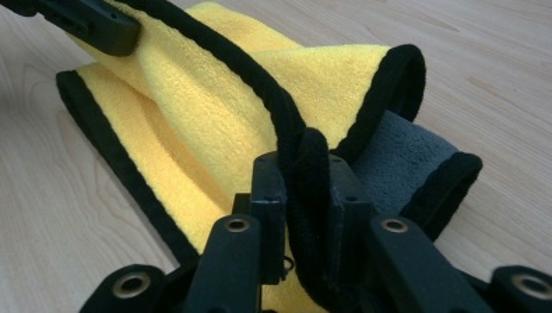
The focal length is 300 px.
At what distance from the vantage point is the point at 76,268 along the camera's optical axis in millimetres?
141

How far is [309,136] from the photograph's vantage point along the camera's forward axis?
90mm

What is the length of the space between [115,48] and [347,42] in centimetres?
17.5

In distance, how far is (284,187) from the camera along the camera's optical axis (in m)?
0.082

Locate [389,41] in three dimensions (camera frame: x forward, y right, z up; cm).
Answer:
(24.9, 9.2, 9.4)

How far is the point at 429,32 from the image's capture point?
256mm

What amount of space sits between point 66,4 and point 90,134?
7.0 cm

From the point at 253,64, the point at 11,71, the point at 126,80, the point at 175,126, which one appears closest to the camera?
the point at 253,64

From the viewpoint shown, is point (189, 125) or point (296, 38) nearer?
point (189, 125)

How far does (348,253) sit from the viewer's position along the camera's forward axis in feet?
0.245

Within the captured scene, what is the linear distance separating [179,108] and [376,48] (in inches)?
3.69

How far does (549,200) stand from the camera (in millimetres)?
160

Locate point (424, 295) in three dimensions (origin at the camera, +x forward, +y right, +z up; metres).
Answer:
(0.049, 0.024, -0.023)

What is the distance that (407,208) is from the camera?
0.105 m

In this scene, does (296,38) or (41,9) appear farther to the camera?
(296,38)

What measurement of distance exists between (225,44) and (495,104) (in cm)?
18.7

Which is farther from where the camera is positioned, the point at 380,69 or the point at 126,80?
the point at 126,80

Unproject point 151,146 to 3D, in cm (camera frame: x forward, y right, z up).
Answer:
(16.2, -6.7, 0.6)

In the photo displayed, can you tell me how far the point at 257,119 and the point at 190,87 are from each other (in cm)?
4.7

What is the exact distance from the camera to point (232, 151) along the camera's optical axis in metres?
0.116

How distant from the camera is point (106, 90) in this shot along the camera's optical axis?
0.587 feet

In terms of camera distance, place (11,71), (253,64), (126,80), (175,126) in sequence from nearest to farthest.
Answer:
(253,64) → (175,126) → (126,80) → (11,71)
